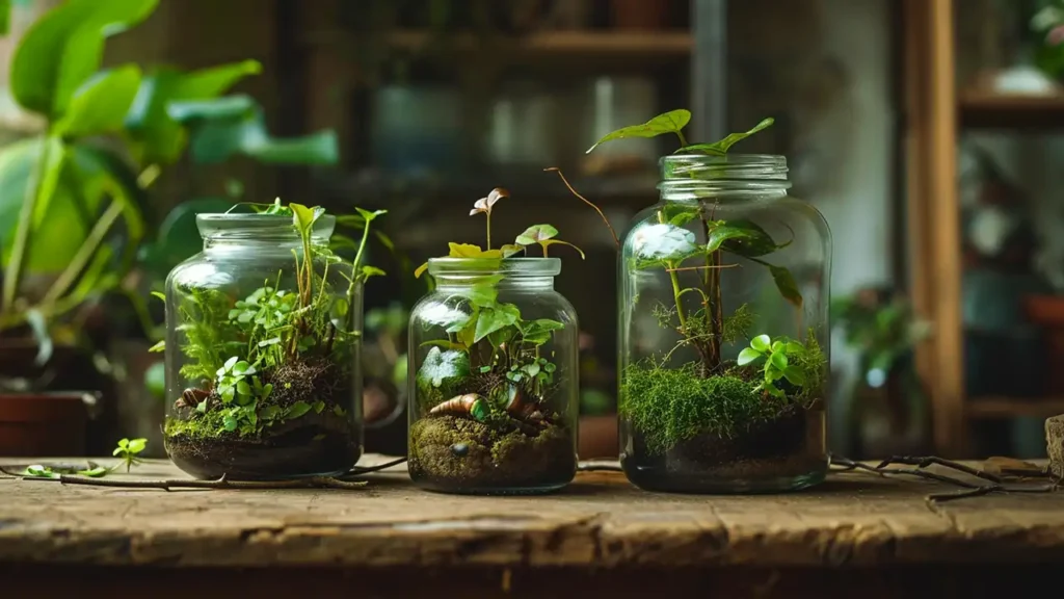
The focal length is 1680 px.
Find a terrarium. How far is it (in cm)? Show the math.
Location: (724, 326)
Opposite edges: (724, 139), (724, 491)
Size in the image = 491 - 139 = 352 px
Actual size ≈ 23.1 cm
Depth = focal length * actual size / size in the image = 1680 * 23.1 / 352 = 110.2 cm
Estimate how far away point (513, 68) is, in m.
2.272
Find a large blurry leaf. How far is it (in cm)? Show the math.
Location: (176, 89)
Opposite edges: (135, 140), (255, 60)
Size in the image = sqrt((255 - 135)^2 + (140 - 60)^2) = 144 px
Actual size ≈ 15.0 cm
Depth = focal length * actual size / size in the image = 1680 * 15.0 / 144 = 175.0 cm
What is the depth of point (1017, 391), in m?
2.058
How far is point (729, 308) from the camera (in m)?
1.122
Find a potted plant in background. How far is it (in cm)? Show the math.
Location: (884, 372)
Opposite edges: (872, 289), (897, 453)
Size in the image = sqrt((897 - 872)^2 + (453 - 289)^2) = 166 px
Actual size ≈ 20.3 cm
Depth = focal length * actual size / size in the image = 1680 * 20.3 / 166 = 205.4 cm
